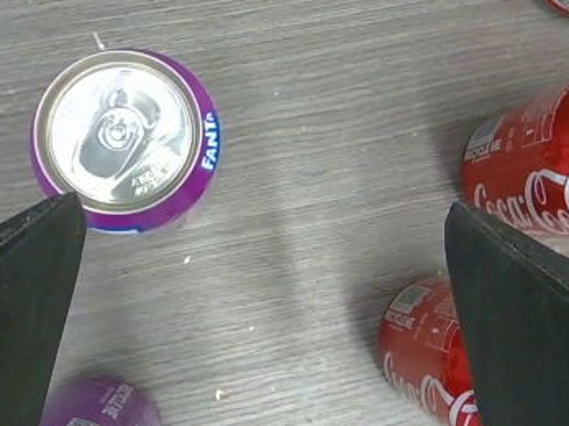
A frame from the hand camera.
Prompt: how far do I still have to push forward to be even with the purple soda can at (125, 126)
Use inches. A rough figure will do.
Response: 2in.

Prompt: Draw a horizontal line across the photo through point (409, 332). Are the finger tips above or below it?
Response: Above.

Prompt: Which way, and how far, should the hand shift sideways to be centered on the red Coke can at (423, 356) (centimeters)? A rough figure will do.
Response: Right 6cm.

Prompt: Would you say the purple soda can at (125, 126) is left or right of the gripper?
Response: Left.

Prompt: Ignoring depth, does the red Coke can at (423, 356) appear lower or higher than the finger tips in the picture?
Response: Lower.

